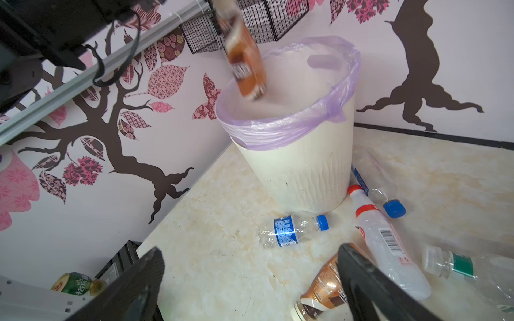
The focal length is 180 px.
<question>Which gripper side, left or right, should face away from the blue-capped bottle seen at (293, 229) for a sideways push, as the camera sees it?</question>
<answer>Left.</answer>
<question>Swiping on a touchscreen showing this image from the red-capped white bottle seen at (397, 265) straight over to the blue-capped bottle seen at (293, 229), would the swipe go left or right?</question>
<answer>Left.</answer>
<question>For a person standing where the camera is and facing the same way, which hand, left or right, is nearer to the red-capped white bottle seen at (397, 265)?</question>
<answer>Right.</answer>
